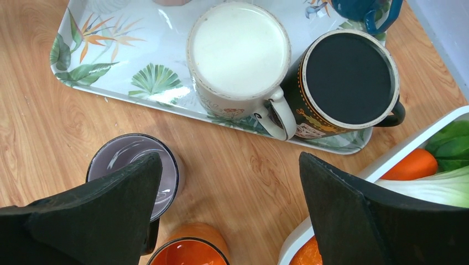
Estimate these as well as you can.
**The leaf-print tray seen at [118, 52] and the handle seen at [371, 27]: which one is farther from the gripper's fingertips?**
the handle

**what sideways direction should the dark teal mug seen at [359, 10] move in to be centred in the image horizontally?**
left

**Can you tell me whether moving the gripper 0.1 meters forward would bring its fingertips beyond the dark teal mug seen at [359, 10]?**
nope

**In the wrist camera image, which vertical direction is the leaf-print tray seen at [118, 52] from the dark teal mug seen at [359, 10]? Reply with down or up.**
down

